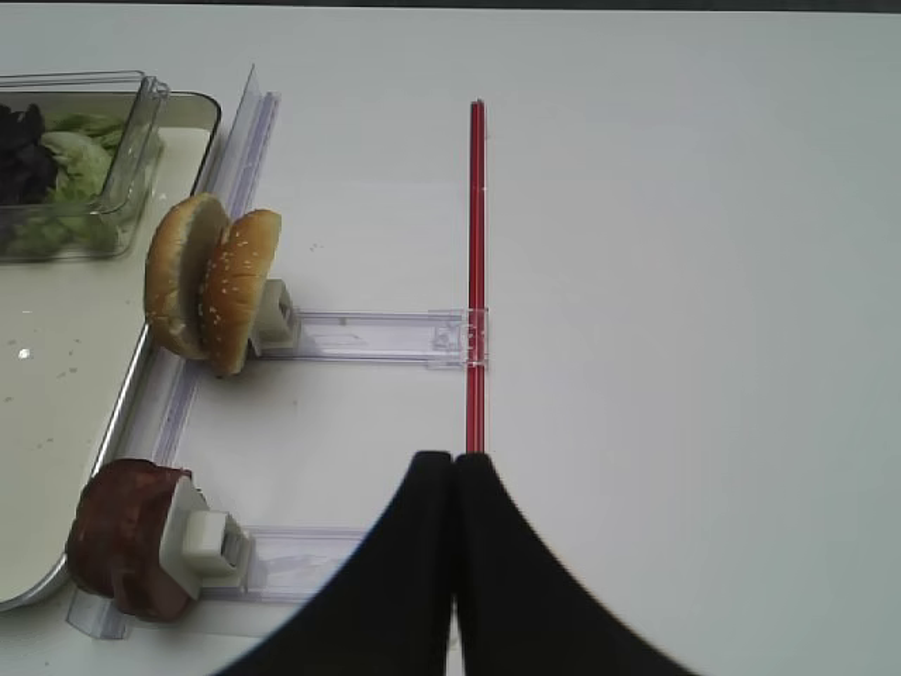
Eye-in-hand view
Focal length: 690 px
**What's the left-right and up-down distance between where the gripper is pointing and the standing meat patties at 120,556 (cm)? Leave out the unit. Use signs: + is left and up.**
13.1, -11.5

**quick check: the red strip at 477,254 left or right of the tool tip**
right

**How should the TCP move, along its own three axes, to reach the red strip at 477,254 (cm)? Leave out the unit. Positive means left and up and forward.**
-1.8, -5.3, 33.4

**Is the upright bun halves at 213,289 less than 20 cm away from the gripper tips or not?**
No

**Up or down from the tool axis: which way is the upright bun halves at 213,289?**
down

